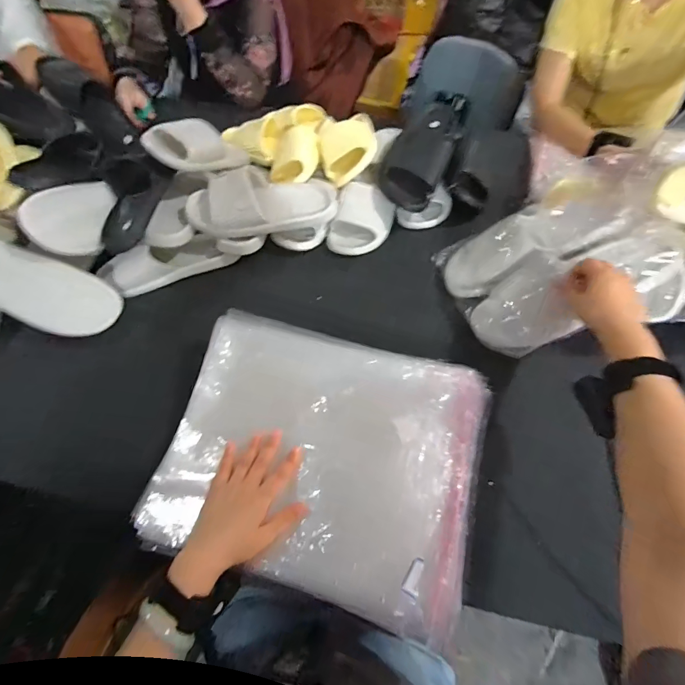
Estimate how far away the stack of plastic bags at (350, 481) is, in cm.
48.9
